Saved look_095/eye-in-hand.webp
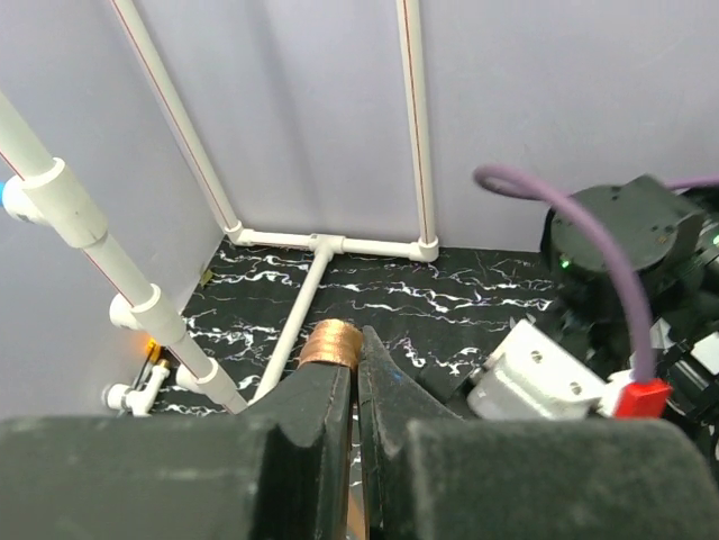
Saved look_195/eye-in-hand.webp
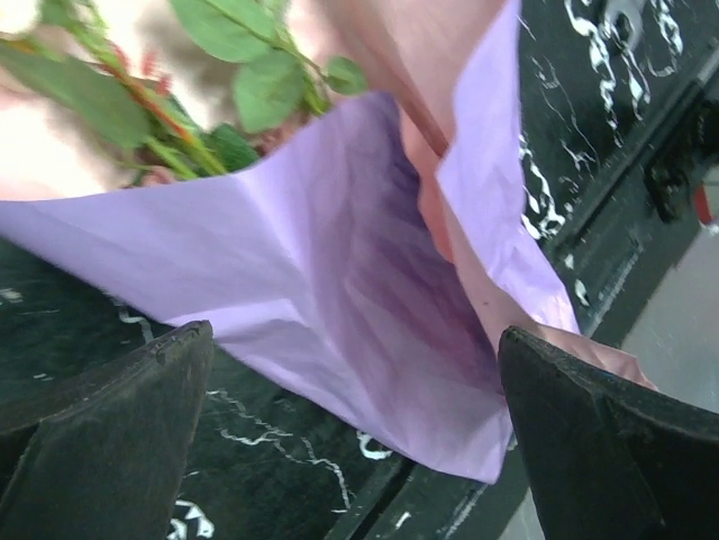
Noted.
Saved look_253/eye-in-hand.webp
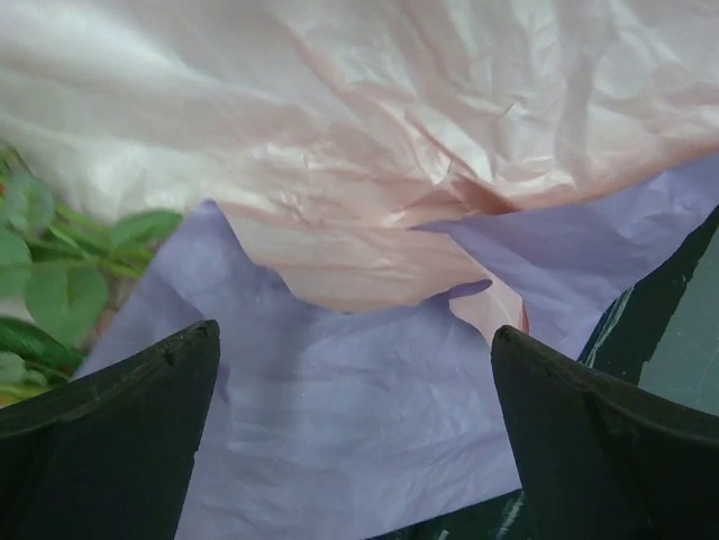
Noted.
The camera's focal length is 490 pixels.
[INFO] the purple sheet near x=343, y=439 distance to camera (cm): 25.4
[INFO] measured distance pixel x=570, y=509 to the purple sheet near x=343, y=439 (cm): 17.3
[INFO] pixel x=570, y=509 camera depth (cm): 9.4
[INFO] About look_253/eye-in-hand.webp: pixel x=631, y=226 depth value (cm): 24.5
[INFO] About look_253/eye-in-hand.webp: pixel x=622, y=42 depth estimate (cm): 21.7
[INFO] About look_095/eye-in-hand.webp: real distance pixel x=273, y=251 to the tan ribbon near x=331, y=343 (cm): 84.8
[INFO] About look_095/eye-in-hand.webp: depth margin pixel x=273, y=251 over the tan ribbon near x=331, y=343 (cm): 83.1
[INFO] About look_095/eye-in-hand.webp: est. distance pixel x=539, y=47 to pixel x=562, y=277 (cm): 43.0
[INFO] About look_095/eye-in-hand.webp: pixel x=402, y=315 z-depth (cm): 80.3
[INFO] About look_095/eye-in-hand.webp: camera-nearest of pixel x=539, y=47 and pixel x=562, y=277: pixel x=562, y=277
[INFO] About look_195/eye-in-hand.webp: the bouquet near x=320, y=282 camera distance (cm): 19.1
